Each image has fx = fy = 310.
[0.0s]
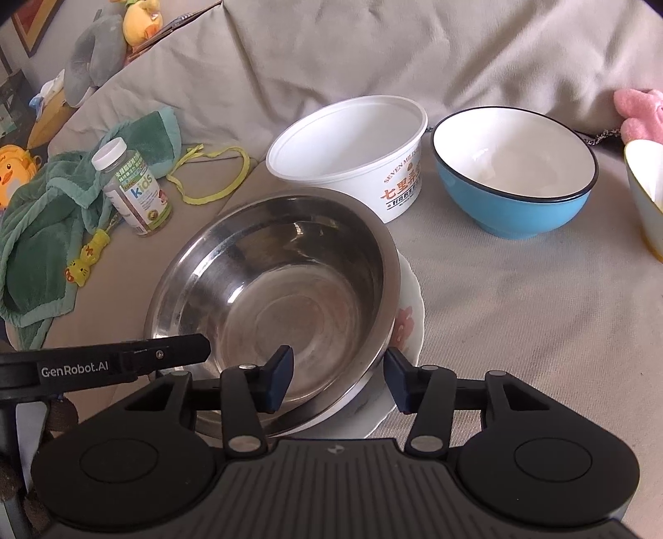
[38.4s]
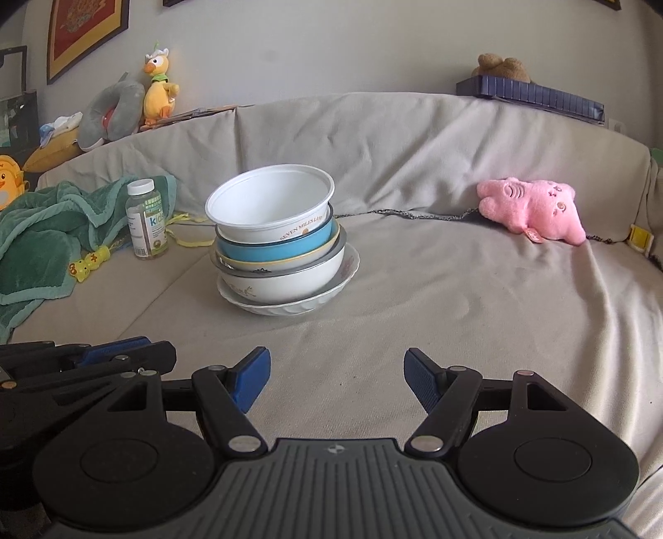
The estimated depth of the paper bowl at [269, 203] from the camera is 39.3cm.
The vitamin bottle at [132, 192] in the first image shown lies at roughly 37.2cm from the camera.
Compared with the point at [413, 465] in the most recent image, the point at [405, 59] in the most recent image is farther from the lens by 66.0cm.
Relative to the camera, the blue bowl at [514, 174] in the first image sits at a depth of 23.8cm.
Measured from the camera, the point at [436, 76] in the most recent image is 71.7cm away.
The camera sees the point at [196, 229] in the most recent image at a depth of 71.3cm.
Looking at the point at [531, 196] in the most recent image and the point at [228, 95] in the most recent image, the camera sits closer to the point at [531, 196] in the most recent image.
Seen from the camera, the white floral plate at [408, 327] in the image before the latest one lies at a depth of 17.5cm.
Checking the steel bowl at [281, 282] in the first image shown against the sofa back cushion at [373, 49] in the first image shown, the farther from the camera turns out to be the sofa back cushion.
